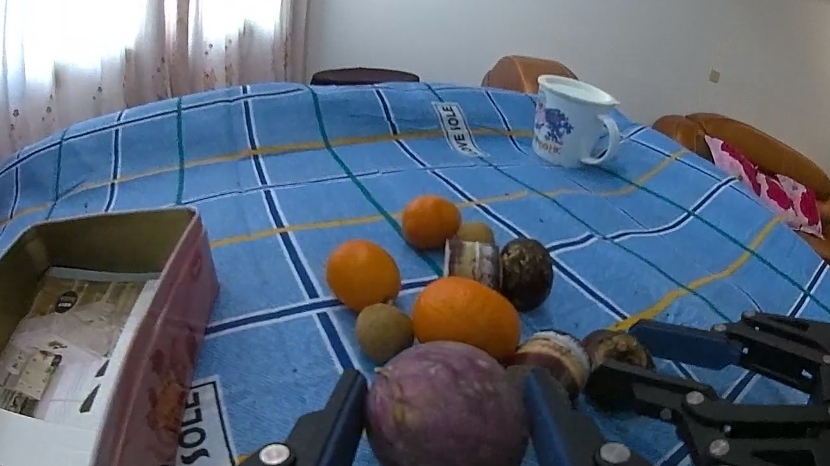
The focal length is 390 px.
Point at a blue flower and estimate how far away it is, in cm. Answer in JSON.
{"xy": [567, 130], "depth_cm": 41.7}
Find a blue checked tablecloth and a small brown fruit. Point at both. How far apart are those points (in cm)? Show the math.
Blue checked tablecloth: pixel (584, 239), depth ~ 28.3 cm
Small brown fruit: pixel (385, 332), depth ~ 16.4 cm
Offset across the image ~ 14.1 cm
Depth offset = 28.3 - 16.4 = 11.9 cm
Distance = sqrt(offset across the image**2 + depth offset**2) = sqrt(14.1**2 + 11.9**2) = 18.5 cm
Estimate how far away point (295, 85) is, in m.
0.387
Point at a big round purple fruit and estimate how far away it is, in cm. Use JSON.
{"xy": [447, 422], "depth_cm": 9.2}
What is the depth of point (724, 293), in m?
0.253
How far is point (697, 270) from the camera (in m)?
0.279
